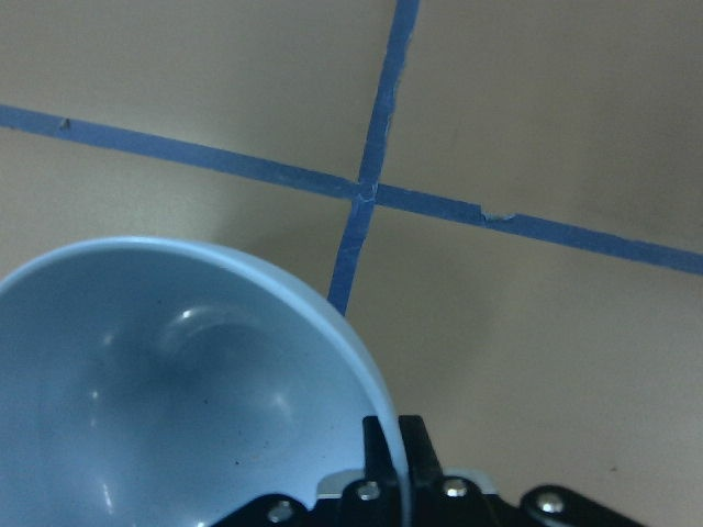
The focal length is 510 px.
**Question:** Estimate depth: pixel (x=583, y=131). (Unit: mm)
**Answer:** 234 mm, roughly.

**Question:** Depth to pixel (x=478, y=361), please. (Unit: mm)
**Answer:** Depth: 252 mm.

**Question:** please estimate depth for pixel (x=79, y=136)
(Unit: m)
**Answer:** About 0.226 m from the camera.

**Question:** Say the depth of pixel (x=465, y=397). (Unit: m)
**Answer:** 0.255 m, roughly.

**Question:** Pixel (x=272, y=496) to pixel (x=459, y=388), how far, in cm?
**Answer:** I'd say 16.2 cm.

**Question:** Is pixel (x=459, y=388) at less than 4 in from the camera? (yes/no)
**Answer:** No

